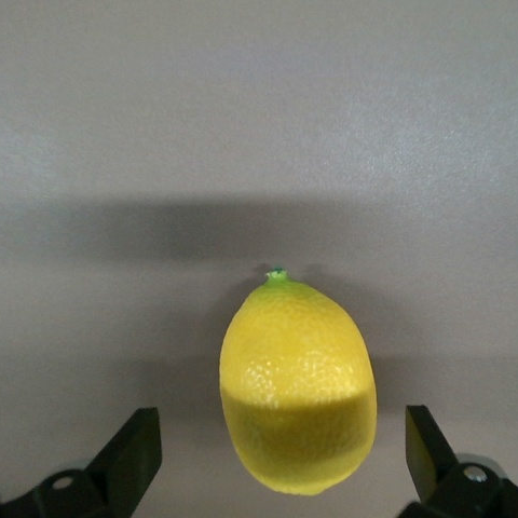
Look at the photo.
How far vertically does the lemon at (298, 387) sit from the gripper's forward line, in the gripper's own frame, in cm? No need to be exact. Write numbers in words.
up by two centimetres
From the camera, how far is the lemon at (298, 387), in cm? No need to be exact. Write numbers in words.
fourteen centimetres
